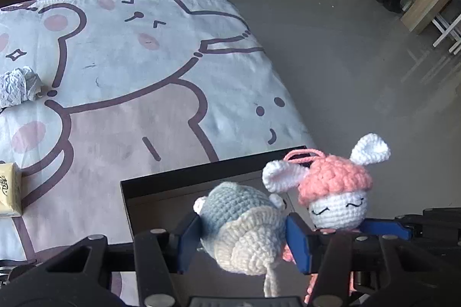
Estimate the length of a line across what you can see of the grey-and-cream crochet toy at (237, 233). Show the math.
Actual size ≈ 4.6 cm
Endpoints: (233, 273), (244, 185)
Apparent size = √((244 − 233)² + (273 − 185)²) = 89 px
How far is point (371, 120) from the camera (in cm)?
80.0
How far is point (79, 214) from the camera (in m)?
0.254
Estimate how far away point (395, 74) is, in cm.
104.7
